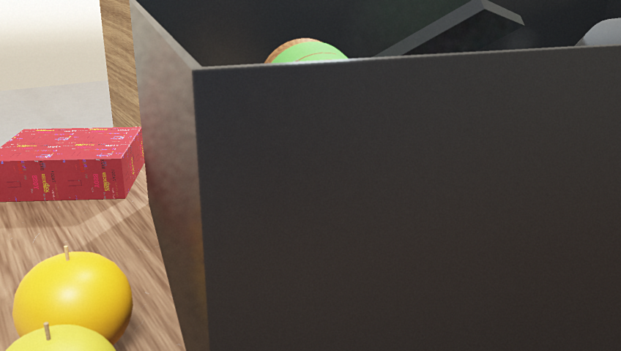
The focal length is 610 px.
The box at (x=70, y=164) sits 67.7 centimeters from the camera.
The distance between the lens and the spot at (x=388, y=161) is 30.0 centimeters.
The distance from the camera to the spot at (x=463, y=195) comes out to 32.2 centimeters.
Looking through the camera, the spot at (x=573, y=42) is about 79.6 centimeters away.
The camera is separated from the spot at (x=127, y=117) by 235.8 centimeters.
